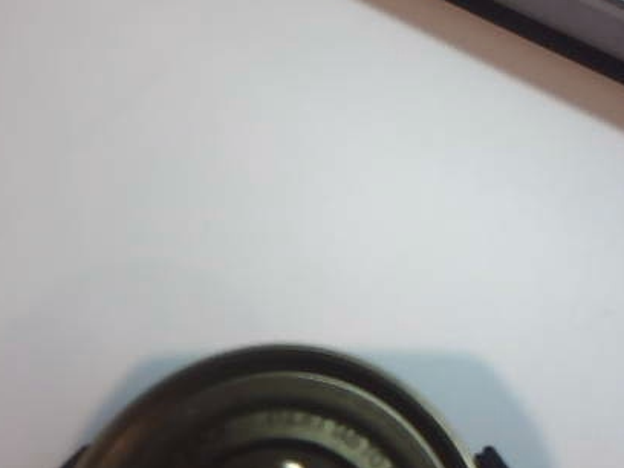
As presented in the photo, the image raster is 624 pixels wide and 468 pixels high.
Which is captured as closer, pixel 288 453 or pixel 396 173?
pixel 288 453

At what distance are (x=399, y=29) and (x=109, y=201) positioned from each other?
0.077m

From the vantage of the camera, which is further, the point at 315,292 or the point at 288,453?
the point at 315,292

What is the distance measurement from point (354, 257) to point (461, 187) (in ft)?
0.090

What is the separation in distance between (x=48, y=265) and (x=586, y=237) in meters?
0.108

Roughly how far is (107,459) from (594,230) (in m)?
0.099

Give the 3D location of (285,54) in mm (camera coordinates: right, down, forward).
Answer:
(-6, -42, 162)

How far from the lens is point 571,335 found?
12.9 centimetres

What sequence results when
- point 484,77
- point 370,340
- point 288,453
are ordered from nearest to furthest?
point 288,453 → point 370,340 → point 484,77

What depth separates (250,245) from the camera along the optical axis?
14.2cm

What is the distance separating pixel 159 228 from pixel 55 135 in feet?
0.114

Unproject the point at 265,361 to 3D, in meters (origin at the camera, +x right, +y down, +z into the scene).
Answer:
(-0.006, 0.017, 0.093)

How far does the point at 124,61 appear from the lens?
16.5 cm

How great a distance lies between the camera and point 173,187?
150mm

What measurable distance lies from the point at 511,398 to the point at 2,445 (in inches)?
3.59

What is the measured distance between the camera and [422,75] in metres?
0.157

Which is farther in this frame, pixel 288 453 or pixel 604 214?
pixel 604 214

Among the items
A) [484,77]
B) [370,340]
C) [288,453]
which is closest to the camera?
[288,453]

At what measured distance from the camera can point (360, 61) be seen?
0.160 meters

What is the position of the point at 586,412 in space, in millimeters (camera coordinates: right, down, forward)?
(49, 32, 123)

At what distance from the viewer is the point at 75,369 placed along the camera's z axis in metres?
0.135

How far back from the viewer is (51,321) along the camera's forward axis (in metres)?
0.139

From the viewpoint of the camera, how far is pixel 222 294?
5.44 inches
